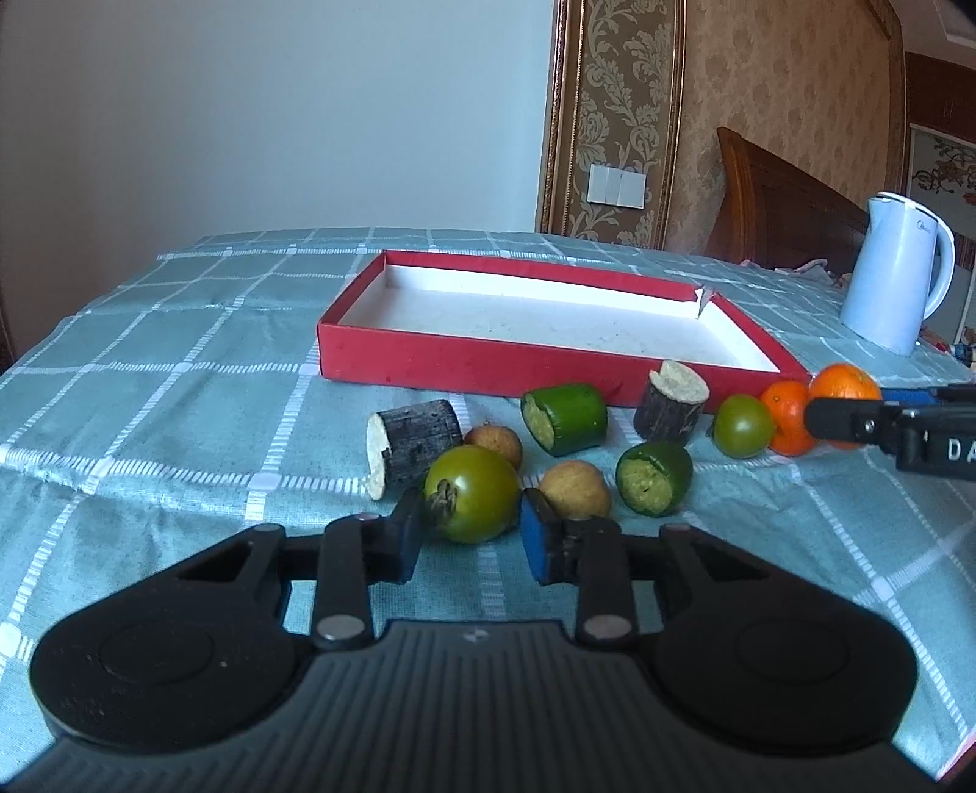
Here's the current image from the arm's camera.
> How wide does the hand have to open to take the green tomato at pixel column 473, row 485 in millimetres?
Around 31 mm
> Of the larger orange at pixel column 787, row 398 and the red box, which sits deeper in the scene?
The red box
